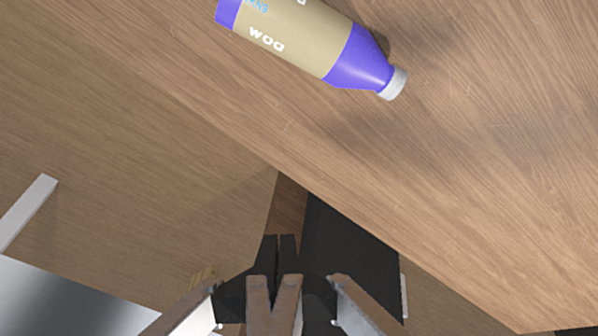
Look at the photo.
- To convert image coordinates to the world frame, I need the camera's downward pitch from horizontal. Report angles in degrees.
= 42
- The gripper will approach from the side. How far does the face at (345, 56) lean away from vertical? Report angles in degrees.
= 65
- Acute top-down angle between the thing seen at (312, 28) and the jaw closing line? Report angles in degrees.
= 29
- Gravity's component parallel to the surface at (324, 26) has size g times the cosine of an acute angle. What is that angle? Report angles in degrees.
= 40
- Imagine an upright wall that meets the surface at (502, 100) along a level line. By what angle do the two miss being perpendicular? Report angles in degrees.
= 0
